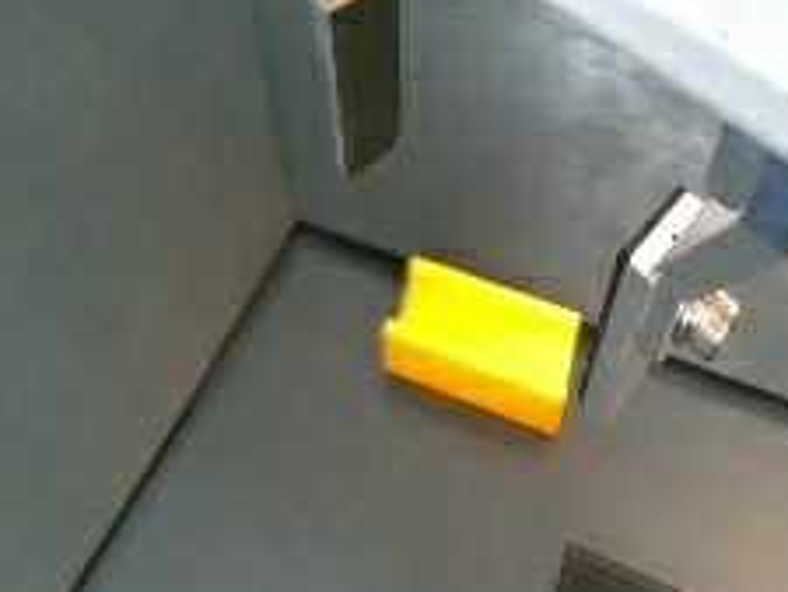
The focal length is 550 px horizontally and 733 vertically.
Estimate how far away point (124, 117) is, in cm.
28.7
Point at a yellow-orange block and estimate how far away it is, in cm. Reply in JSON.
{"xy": [492, 348], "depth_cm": 30.7}
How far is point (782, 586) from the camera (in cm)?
26.3
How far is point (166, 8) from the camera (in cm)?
31.0
